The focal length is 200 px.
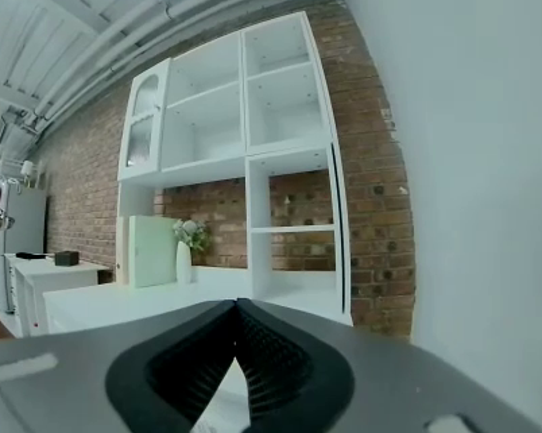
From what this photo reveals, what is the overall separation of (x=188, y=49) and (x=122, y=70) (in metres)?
0.837

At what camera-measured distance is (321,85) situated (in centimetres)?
62.6

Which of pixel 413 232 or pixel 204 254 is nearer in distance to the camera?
pixel 413 232

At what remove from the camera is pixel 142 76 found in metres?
0.871

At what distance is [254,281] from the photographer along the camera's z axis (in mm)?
666

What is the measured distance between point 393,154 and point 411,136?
133 millimetres

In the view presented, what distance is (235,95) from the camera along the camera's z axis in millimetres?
790

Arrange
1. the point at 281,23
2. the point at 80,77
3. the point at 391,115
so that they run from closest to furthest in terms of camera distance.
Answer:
the point at 281,23 < the point at 391,115 < the point at 80,77

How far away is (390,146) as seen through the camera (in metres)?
0.841

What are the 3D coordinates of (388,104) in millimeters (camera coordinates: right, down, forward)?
(577, -518, 846)

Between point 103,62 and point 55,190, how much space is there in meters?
1.670

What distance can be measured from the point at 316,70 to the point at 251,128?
321mm

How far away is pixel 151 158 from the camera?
0.782 metres

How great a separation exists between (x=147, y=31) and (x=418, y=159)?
1928 millimetres

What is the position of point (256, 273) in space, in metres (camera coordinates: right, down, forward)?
(-0.046, 0.195, 0.691)

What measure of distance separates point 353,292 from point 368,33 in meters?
1.272

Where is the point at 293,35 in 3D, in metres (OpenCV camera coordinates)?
(0.134, -0.845, 0.769)

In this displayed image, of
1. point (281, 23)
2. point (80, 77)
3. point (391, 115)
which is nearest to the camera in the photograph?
point (281, 23)

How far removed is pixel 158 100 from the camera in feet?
2.622

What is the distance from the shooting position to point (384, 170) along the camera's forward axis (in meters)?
0.845

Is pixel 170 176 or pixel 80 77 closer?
pixel 170 176

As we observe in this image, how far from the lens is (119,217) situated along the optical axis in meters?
0.818

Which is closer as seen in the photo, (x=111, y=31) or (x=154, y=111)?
(x=154, y=111)
